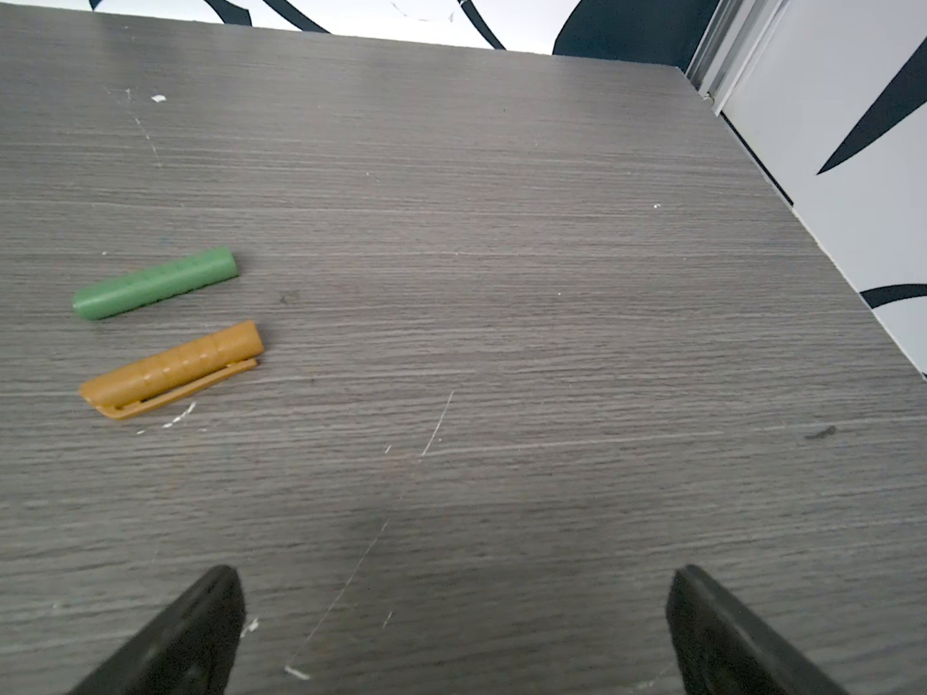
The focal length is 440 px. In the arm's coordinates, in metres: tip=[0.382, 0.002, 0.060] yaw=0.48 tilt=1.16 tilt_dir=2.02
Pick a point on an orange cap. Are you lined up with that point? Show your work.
Orange cap: at (137, 388)
Going straight down, the gripper lands at: (439, 627)
Offset right in the picture ≈ -0.108 m
Offset up in the picture ≈ 0.064 m
Picture right, in the arm's axes = (cos(yaw), sin(yaw)) = (cos(0.48), sin(0.48)) = (0.887, 0.462)
Picture up, in the arm's axes = (-sin(yaw), cos(yaw)) = (-0.462, 0.887)
Move = offset right × picture right + offset up × picture up = -0.108 × (0.887, 0.462) + 0.064 × (-0.462, 0.887) = (-0.125, 0.007) m
Target = tip + move = (0.382, 0.002) + (-0.125, 0.007) = (0.257, 0.009) m
Length of the move = √((-0.125)² + 0.007²) = 0.125 m
Lined up (within 0.02 m)? 0.125 ≥ 0.02, so no
